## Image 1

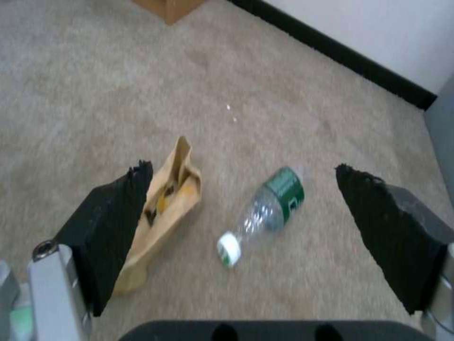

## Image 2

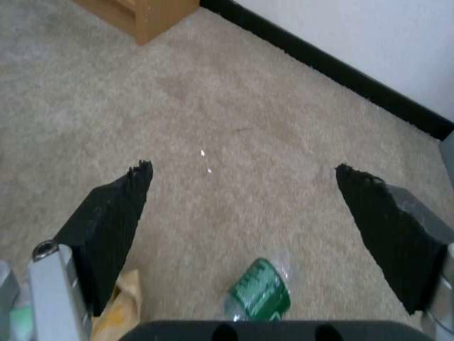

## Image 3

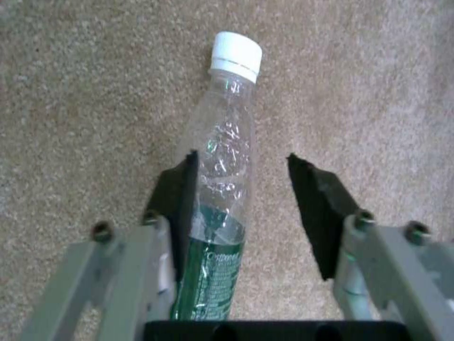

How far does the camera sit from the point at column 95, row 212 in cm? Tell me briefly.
Depth: 14.9 centimetres.
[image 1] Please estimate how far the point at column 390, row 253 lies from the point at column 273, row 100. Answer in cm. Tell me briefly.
Approximately 51.9 centimetres.
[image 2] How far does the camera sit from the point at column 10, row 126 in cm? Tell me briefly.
I'd say 35.6 centimetres.
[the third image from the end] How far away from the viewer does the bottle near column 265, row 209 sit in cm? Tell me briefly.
Roughly 32.8 centimetres.
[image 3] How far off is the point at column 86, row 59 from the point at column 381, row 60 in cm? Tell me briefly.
26.8 centimetres
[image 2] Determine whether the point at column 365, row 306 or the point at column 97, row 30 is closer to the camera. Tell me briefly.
The point at column 365, row 306.
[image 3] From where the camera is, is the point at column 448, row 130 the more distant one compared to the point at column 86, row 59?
yes
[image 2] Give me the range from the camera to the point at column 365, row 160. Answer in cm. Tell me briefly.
About 53.4 centimetres from the camera.
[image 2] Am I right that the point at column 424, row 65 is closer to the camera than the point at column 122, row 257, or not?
no
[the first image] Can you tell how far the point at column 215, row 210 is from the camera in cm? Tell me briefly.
I'd estimate 36.2 centimetres.
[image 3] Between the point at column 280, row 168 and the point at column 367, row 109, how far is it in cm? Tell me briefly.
I'd say 12.0 centimetres.
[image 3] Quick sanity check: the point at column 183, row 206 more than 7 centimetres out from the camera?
yes
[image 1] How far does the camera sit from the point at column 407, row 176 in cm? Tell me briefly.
That's 54.8 centimetres.
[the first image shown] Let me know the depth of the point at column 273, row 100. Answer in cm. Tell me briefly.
57.9 centimetres or so.
